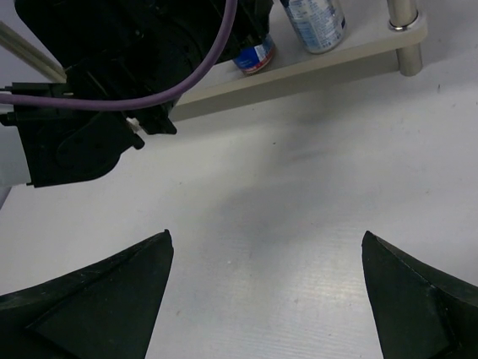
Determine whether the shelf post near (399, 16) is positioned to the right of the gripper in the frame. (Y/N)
Y.

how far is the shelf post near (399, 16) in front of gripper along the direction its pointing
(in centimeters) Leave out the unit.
25.4

